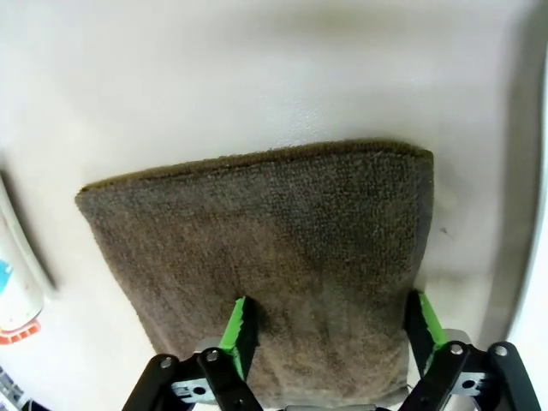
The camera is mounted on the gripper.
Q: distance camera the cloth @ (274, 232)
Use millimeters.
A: 126 millimeters
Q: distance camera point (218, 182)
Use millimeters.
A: 120 millimeters
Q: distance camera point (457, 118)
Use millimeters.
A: 97 millimeters
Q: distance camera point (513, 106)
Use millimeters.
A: 88 millimeters
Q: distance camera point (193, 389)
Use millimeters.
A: 84 millimeters
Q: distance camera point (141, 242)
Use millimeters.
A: 142 millimeters
